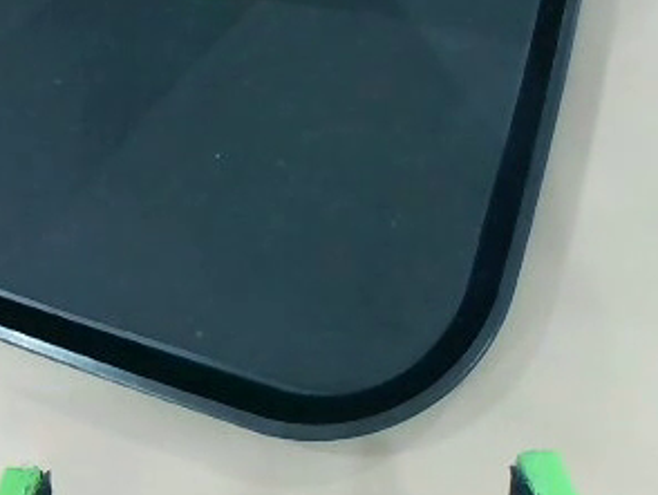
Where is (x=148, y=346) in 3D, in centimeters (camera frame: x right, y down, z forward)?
(-5.7, 3.1, 25.3)

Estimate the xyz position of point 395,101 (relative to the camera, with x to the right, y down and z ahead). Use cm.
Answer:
(2.2, -4.8, 26.4)

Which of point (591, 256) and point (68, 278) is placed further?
point (68, 278)

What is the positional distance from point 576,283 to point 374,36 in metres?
0.107

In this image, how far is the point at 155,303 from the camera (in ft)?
0.843

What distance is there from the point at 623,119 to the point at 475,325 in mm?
86

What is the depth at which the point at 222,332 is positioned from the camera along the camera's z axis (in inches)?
9.84

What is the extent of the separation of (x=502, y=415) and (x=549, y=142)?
0.083 m

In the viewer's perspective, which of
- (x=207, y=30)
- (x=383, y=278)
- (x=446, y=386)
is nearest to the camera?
(x=446, y=386)

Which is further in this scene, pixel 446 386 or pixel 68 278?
pixel 68 278

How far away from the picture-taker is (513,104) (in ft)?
0.840

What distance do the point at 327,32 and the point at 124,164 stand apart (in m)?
0.085

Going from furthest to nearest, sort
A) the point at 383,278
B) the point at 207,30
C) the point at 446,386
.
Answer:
the point at 207,30, the point at 383,278, the point at 446,386

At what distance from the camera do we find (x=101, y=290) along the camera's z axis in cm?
26.2

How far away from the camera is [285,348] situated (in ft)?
0.803

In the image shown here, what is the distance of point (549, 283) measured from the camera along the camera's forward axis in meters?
0.239

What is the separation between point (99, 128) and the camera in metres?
0.282

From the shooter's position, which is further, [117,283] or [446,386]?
[117,283]

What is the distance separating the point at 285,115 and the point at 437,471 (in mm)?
125

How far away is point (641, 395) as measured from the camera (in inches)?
8.80

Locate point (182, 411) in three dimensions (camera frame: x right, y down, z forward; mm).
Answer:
(-46, 51, 248)

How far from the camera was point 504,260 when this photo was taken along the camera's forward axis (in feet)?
0.767

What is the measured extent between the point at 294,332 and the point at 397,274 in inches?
1.41
